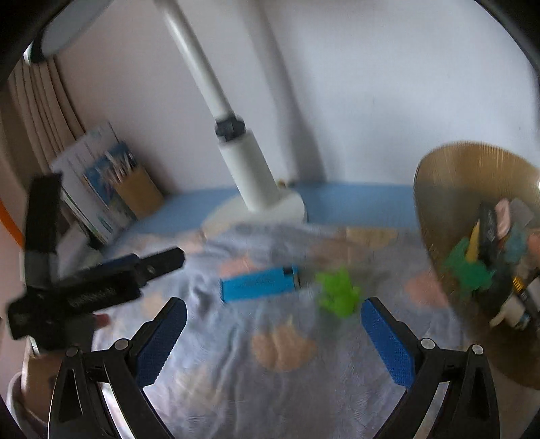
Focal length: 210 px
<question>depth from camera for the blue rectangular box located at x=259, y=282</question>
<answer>The camera is separated from the blue rectangular box located at x=259, y=282 by 194 millimeters.</answer>
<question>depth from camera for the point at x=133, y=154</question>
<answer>The camera is separated from the point at x=133, y=154 by 452 millimeters.</answer>
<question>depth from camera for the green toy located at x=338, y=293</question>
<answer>The camera is separated from the green toy located at x=338, y=293 by 154 millimeters.</answer>
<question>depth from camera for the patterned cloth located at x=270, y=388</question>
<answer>The camera is separated from the patterned cloth located at x=270, y=388 by 133 millimeters.</answer>
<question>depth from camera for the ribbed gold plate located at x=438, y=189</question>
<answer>The camera is separated from the ribbed gold plate located at x=438, y=189 by 140 millimeters.</answer>
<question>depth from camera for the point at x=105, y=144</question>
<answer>The camera is separated from the point at x=105, y=144 by 406 millimeters.</answer>
